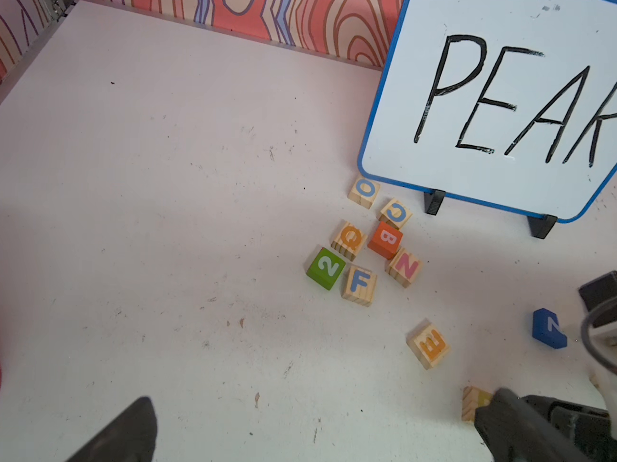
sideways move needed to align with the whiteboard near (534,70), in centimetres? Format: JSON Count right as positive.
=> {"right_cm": 23}
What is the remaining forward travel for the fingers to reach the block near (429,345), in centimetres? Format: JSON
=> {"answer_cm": 17}
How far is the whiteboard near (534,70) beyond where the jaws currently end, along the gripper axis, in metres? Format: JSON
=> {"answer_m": 0.30}
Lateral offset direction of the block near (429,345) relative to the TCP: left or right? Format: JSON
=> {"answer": "right"}
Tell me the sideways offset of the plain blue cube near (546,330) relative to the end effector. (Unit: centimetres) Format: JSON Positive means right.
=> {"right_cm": 26}
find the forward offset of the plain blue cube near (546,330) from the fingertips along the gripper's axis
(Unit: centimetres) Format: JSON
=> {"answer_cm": 20}
